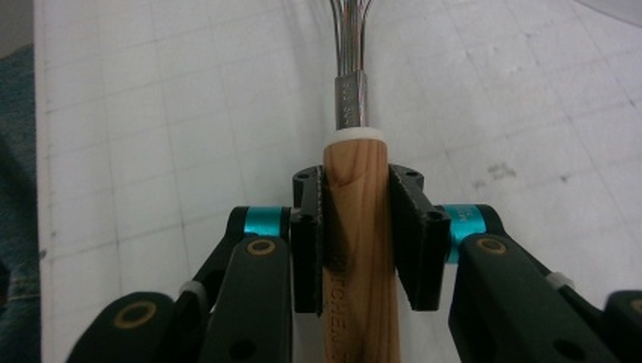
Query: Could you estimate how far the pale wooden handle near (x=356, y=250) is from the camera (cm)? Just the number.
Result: 7.5
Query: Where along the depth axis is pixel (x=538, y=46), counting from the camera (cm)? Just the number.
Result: 12.7
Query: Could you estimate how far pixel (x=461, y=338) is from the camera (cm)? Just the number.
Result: 6.2
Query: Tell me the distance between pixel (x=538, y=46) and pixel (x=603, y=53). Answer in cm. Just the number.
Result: 2.4
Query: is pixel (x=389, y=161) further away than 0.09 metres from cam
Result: yes
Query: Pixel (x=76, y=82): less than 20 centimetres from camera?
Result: yes
